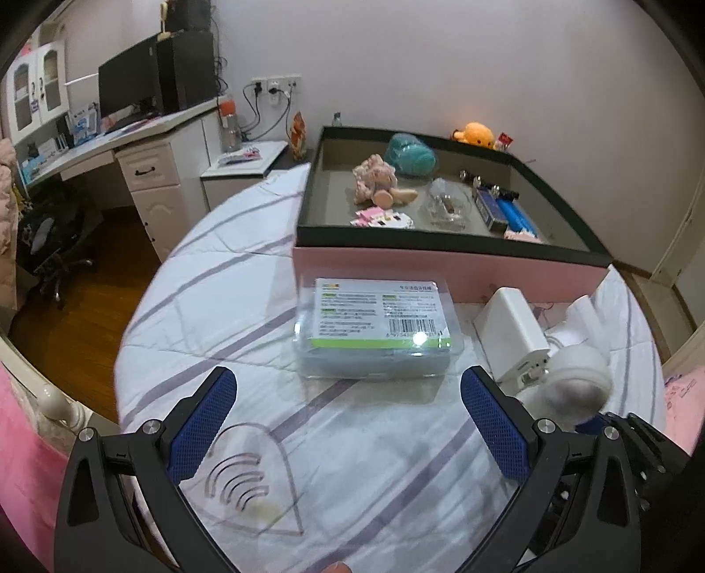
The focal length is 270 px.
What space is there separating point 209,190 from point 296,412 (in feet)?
3.799

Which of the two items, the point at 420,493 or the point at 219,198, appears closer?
the point at 420,493

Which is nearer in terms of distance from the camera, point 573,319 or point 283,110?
point 573,319

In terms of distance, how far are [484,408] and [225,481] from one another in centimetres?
12.4

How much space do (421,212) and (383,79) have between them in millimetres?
1112

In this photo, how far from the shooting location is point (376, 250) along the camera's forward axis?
0.507 ft

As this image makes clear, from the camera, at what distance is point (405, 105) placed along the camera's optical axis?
3.398 feet

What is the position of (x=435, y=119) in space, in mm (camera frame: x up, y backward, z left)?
(818, -1066, -427)

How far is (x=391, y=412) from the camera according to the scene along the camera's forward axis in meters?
0.134

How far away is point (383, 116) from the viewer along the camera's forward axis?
1.087 metres

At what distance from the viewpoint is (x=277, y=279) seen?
195mm

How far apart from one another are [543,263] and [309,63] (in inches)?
50.93

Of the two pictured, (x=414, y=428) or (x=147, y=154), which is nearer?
(x=414, y=428)

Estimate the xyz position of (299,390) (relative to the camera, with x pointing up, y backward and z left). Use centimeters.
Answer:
(-5.5, -14.1, 2.5)

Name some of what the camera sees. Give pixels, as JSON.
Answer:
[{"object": "clear plastic box", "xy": [375, 326]}]

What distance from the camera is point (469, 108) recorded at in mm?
994

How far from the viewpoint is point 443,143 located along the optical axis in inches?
12.29

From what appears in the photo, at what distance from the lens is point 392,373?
140 mm
